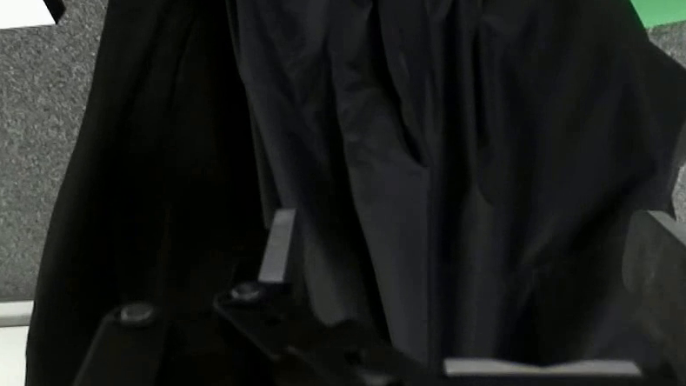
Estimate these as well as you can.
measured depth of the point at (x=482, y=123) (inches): 16.5
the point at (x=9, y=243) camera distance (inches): 85.5
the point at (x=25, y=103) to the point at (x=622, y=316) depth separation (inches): 52.0
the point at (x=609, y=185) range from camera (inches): 15.0
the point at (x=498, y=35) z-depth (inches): 19.7
